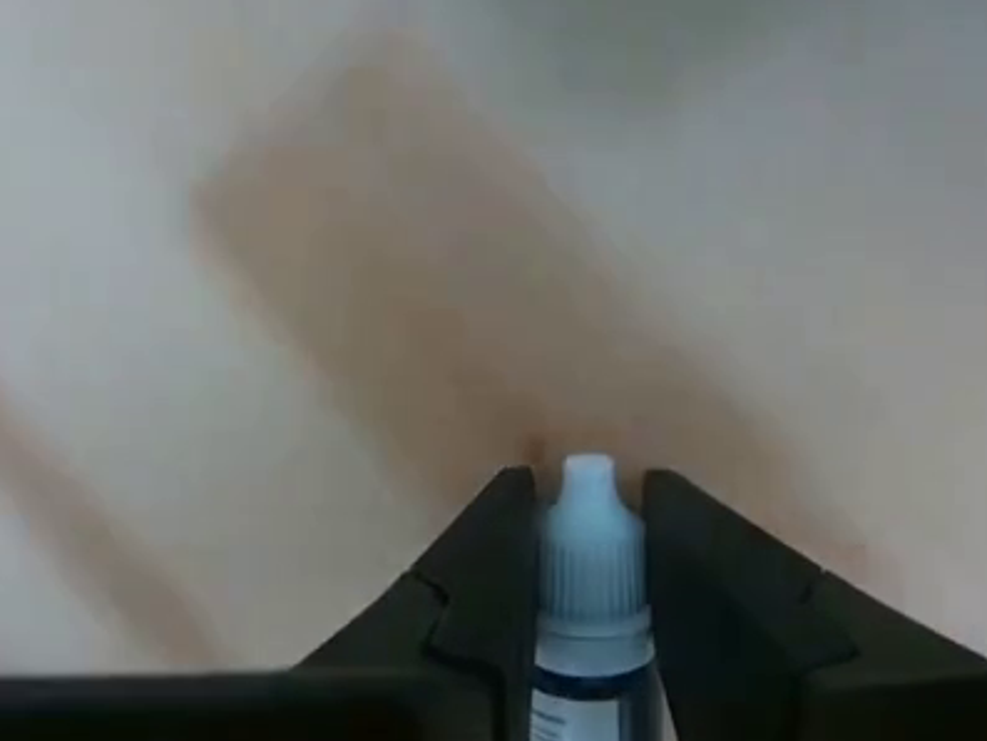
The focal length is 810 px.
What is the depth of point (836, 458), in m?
0.113
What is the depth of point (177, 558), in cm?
11.2
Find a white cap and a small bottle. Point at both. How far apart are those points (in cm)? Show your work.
White cap: at (592, 533), depth ≈ 9.8 cm
Small bottle: at (592, 702), depth ≈ 9.5 cm
Gap in the image plane ≈ 1.9 cm
Depth gap = 9.8 − 9.5 = 0.3 cm
Total distance = √(gap in the image plane² + depth gap²) = √(1.9² + 0.3²) = 1.9 cm
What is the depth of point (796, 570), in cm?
7.5
